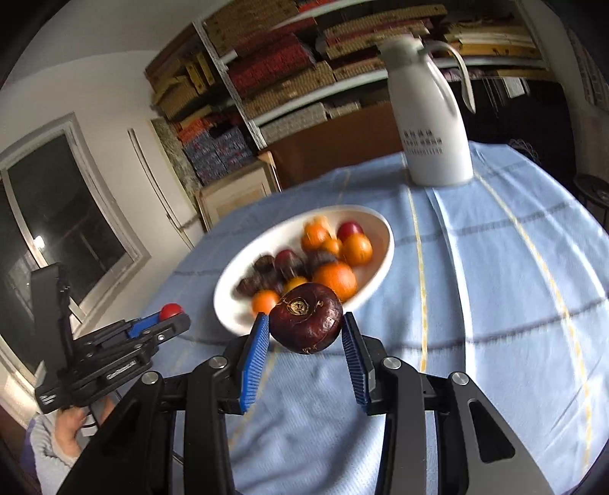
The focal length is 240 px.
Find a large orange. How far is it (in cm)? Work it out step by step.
Location: (356, 246)
Opposite edges: (357, 233), (357, 265)
Apparent span = 265 − 233 = 32 px
Real span ≈ 3.8 cm
Depth = focal length × real span ÷ apparent span = 240 × 3.8 ÷ 32 = 28.5 cm
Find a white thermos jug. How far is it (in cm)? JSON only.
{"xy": [426, 110], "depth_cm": 30.3}
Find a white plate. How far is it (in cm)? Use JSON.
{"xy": [233, 308], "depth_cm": 30.2}
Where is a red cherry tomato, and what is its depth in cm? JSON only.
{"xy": [170, 310], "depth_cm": 20.5}
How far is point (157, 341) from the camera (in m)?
0.162
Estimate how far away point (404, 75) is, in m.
0.288
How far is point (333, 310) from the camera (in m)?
0.119
